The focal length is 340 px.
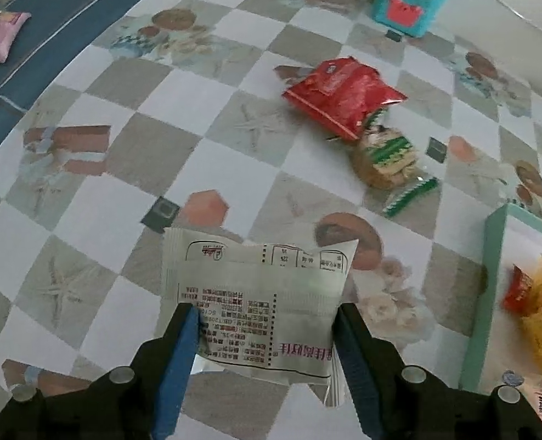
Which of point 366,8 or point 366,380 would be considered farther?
point 366,8

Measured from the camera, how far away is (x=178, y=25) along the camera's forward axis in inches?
12.12

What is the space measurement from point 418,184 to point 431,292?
0.280 ft

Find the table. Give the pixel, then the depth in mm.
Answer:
(101, 198), 224 mm

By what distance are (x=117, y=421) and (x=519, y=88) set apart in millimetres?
525

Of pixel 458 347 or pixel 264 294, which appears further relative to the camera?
pixel 458 347

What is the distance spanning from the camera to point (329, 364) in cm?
11.1

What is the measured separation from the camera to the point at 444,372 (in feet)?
0.66

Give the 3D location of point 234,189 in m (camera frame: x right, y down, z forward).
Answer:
(-0.026, -0.022, 0.239)

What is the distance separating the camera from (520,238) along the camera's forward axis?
0.813ft

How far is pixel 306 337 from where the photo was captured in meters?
0.11

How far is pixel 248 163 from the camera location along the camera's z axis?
248 millimetres

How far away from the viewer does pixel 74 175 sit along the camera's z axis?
0.23 meters

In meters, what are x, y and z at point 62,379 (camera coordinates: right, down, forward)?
(-0.136, 0.104, 0.172)

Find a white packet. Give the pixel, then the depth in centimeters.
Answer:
(259,303), 11.6 centimeters

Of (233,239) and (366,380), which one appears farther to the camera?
(233,239)

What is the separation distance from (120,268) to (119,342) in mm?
49

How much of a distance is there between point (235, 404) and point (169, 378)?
0.404ft

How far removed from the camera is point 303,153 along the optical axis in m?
0.26
